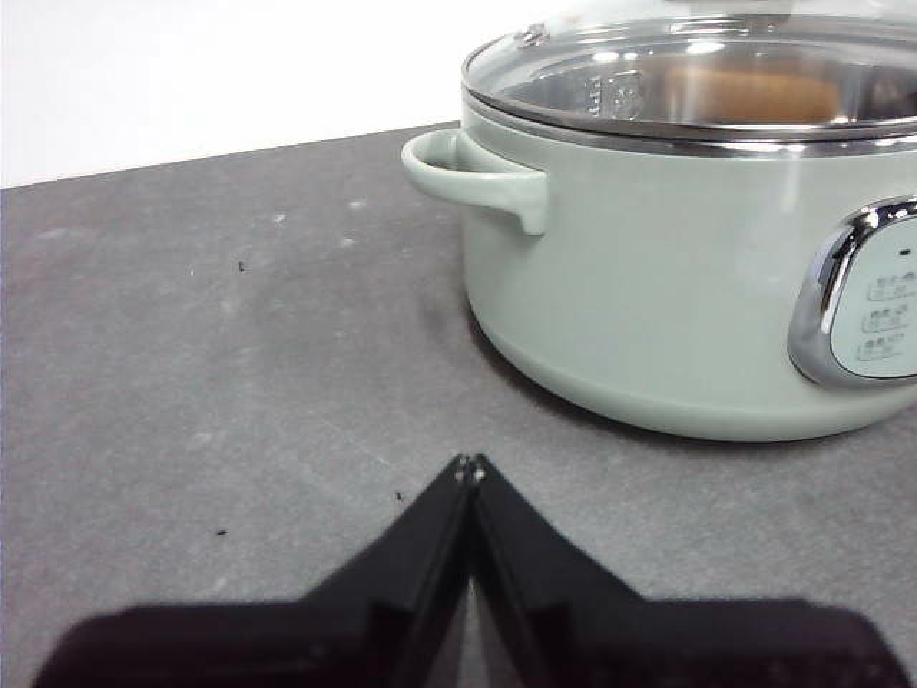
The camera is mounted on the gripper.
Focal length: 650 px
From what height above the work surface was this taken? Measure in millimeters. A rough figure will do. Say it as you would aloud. two hundred seven millimetres
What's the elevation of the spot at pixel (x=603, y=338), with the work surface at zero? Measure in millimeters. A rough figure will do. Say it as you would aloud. sixty millimetres
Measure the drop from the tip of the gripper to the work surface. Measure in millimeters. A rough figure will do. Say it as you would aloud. one hundred nine millimetres
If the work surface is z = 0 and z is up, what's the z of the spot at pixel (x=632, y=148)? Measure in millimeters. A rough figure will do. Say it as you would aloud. one hundred thirty-four millimetres
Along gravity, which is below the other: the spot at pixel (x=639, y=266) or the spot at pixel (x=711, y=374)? the spot at pixel (x=711, y=374)
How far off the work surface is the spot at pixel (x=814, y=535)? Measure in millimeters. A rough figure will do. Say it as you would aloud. zero millimetres
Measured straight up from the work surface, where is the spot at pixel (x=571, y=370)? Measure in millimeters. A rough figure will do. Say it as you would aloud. thirty-nine millimetres
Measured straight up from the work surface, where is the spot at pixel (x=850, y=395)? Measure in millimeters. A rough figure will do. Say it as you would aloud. forty-four millimetres
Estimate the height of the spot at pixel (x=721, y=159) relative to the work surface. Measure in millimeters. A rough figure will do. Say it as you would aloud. one hundred thirty-three millimetres
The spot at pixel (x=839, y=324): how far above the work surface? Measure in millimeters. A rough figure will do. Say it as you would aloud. eighty-one millimetres
